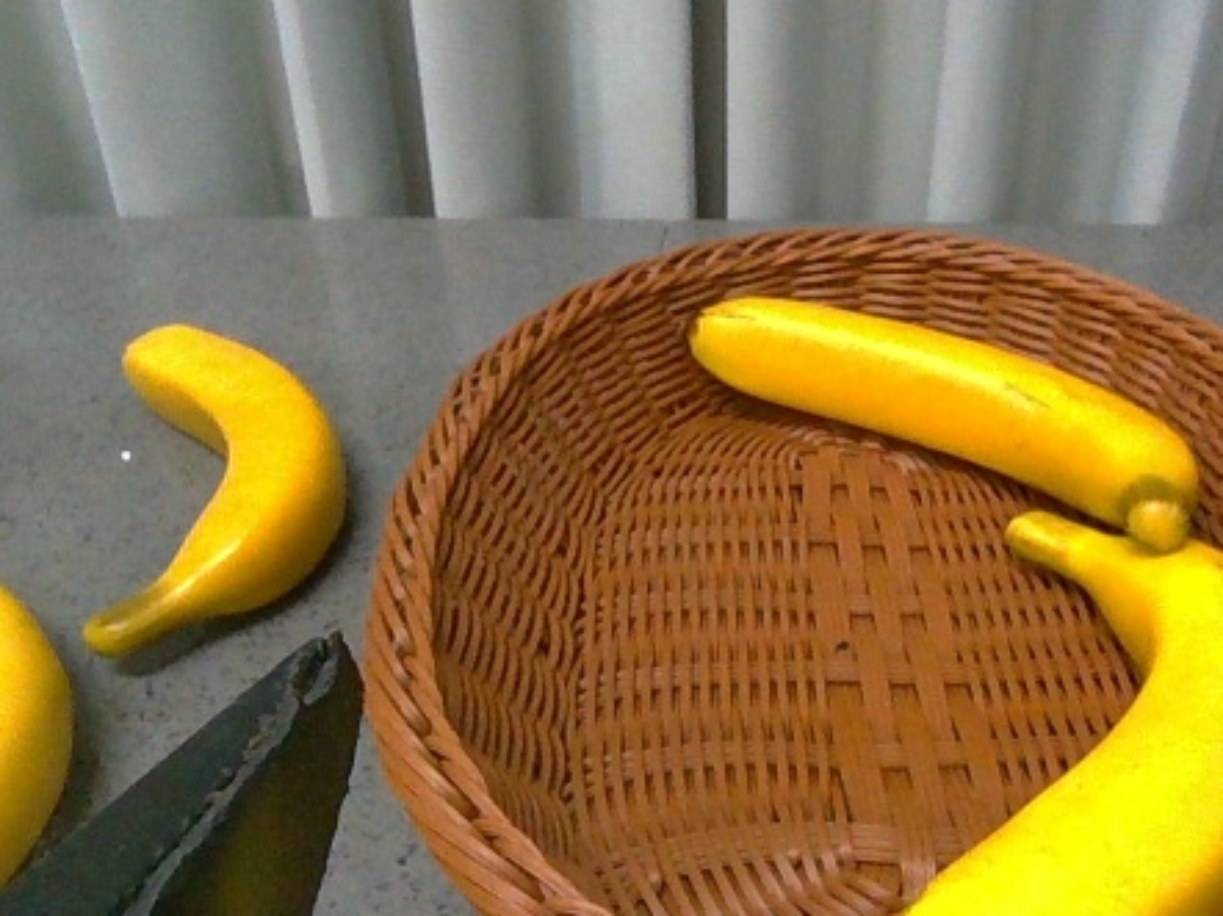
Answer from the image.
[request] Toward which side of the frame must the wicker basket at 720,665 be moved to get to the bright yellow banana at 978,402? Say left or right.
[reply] Right
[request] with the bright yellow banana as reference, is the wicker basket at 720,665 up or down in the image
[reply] Down
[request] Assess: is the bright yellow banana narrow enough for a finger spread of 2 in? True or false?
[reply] True
